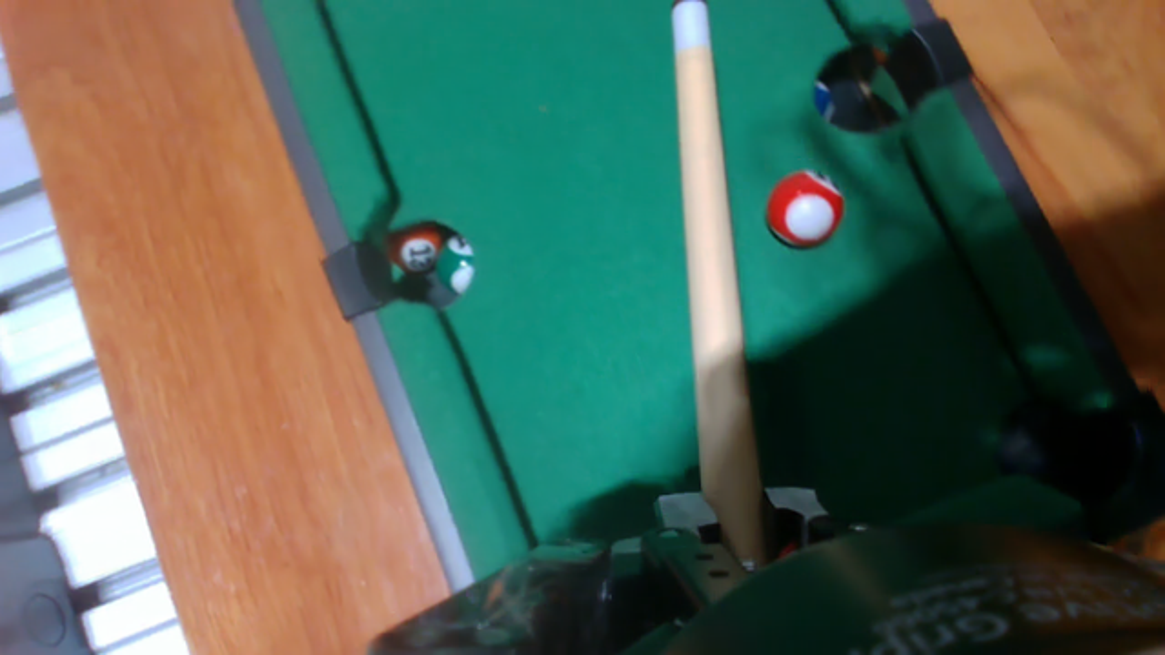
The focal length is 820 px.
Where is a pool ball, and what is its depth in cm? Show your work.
Location: (807, 202)
Opposite edges: (777, 236), (831, 182)
Span in the image = sqrt((831 - 777)^2 + (236 - 182)^2) = 76 px
Actual span ≈ 2.5 cm
Distance from the camera = focal length * actual span / span in the image = 820 * 2.5 / 76 = 27.0 cm
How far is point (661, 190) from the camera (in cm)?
30.1
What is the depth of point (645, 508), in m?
0.282
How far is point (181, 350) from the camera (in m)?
0.353
